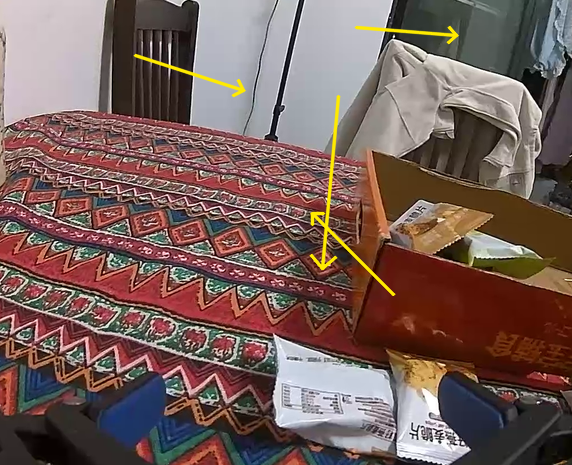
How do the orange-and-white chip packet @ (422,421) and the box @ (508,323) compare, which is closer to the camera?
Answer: orange-and-white chip packet
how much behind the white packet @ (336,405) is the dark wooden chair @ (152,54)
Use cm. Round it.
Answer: 68
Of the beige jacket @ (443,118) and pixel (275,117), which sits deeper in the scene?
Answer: pixel (275,117)
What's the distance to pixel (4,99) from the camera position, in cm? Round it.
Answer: 49
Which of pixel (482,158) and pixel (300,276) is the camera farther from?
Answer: pixel (482,158)
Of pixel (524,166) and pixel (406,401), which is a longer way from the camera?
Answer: pixel (524,166)
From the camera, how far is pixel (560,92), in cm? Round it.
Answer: 267
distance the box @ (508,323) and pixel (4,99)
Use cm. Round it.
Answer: 64
